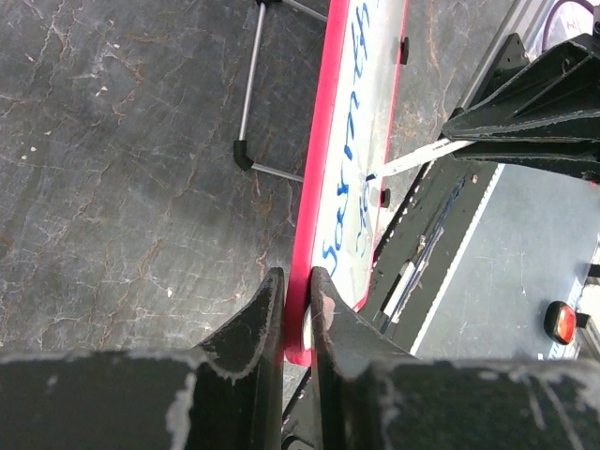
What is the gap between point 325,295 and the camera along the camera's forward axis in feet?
0.381

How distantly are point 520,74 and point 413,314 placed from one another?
31.1cm

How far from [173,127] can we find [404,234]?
27.9 cm

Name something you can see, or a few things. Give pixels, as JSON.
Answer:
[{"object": "whiteboard", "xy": [347, 202]}]

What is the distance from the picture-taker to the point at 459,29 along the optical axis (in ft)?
1.677

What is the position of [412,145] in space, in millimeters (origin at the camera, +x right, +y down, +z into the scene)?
(130, -91, 467)

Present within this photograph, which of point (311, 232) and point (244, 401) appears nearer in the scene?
point (244, 401)

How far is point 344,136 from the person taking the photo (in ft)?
0.520

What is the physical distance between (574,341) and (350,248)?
29.92 inches

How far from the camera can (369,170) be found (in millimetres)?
245

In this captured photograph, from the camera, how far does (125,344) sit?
29.1 centimetres

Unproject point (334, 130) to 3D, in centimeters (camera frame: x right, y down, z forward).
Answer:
(1.2, -3.2, 13.9)

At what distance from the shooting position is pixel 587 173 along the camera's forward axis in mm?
212

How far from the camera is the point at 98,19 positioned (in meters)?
0.272

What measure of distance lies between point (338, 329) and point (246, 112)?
0.909ft

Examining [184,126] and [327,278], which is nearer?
[327,278]

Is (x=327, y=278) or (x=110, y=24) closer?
(x=327, y=278)

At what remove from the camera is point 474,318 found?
0.556m
